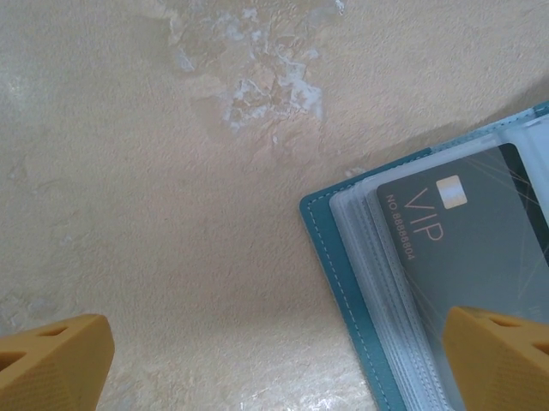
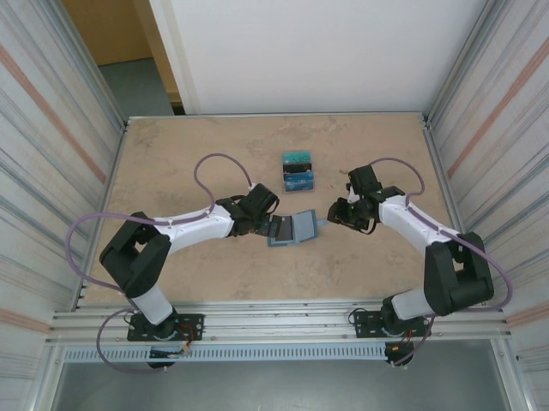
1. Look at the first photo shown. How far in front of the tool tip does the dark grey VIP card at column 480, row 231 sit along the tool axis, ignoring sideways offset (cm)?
3.7 cm or so.
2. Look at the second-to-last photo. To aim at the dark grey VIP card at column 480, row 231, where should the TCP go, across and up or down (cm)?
7.6 cm right and 0.9 cm up, roughly.
